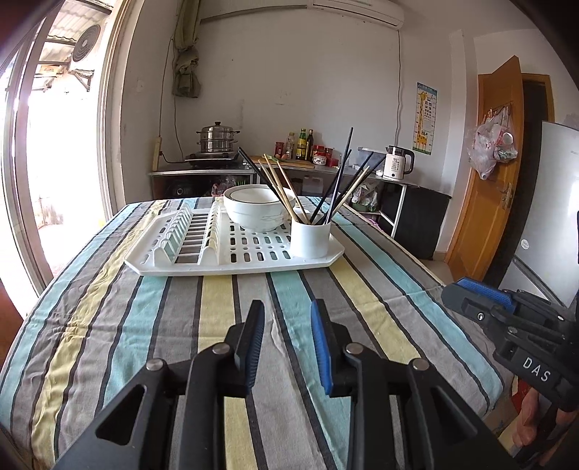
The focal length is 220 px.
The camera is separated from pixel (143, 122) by 99.5 cm.
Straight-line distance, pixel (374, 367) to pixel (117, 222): 65.4 cm.
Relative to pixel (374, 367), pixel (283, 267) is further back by 27.3 cm.
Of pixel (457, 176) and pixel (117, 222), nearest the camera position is pixel (117, 222).
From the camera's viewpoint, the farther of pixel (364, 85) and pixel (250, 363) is pixel (364, 85).
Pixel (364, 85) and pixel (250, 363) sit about 200.7 cm from each other.
